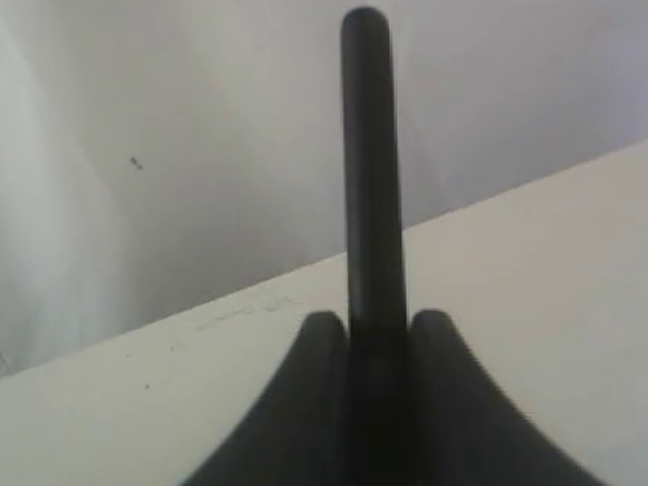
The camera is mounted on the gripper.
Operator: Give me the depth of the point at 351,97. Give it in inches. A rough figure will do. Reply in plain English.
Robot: Looks like 5 inches.
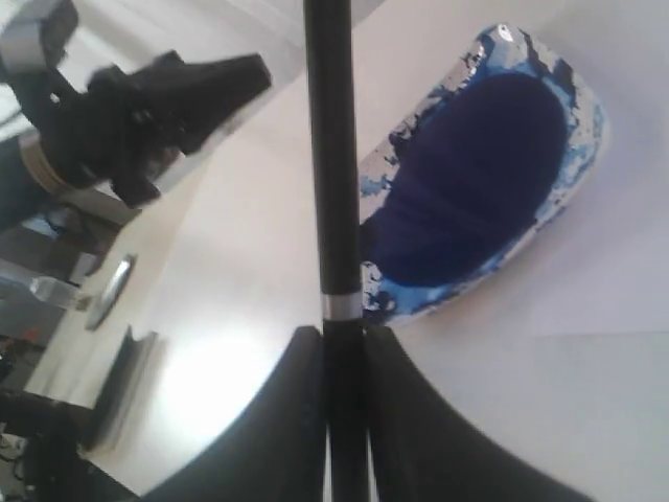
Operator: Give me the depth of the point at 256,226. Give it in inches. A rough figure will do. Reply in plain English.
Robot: Looks like 33 inches.
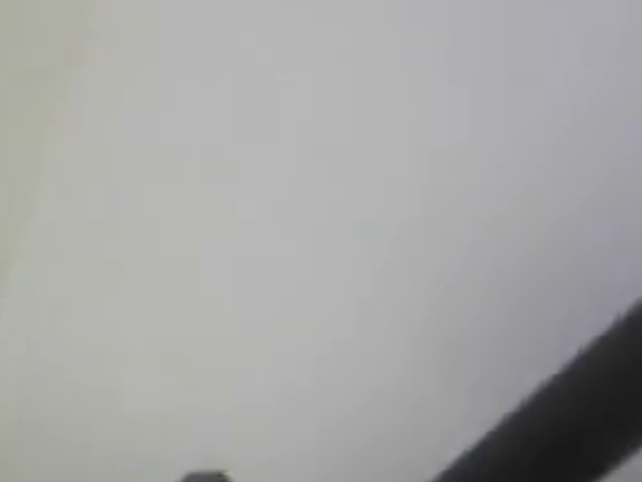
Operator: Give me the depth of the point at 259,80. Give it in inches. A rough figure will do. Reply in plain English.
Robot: Looks like 8 inches.
